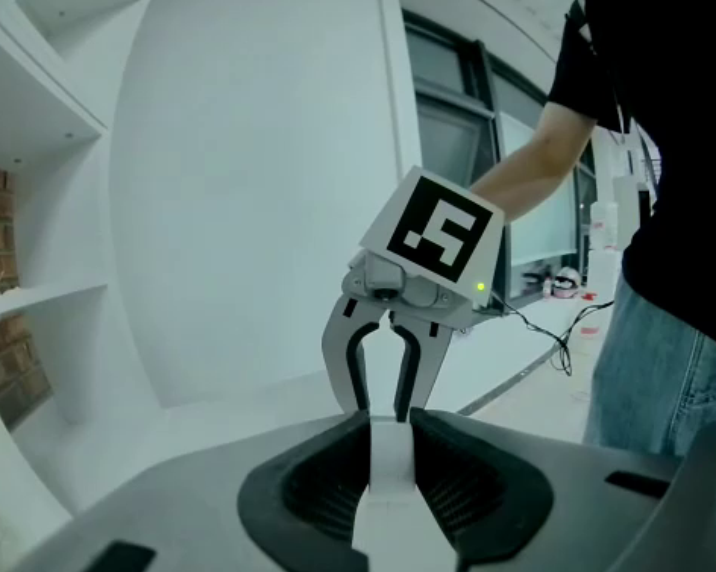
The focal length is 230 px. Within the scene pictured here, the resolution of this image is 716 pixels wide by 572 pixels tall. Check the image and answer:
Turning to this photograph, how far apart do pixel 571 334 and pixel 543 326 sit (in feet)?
1.321

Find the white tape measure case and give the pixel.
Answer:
(404, 545)

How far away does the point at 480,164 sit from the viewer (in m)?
1.460

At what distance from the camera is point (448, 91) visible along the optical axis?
1.101 meters

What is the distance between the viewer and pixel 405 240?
0.141 meters

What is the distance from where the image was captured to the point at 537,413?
95.9cm

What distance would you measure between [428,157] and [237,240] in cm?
123.1

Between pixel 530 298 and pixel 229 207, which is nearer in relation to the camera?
pixel 229 207

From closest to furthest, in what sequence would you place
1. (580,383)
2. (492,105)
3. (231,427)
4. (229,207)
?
(231,427)
(229,207)
(580,383)
(492,105)

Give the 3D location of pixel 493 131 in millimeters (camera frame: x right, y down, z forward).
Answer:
(934, -1122, 1300)

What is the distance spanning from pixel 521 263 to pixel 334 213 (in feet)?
5.282

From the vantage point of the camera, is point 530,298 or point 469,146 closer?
point 469,146

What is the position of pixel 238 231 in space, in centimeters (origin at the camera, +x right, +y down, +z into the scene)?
(-33.8, -15.6, 61.5)

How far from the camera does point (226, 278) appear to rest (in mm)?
617

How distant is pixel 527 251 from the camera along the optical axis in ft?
5.204

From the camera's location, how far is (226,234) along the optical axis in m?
0.604

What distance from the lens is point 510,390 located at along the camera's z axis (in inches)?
46.46

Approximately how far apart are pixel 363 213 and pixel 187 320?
0.634 m
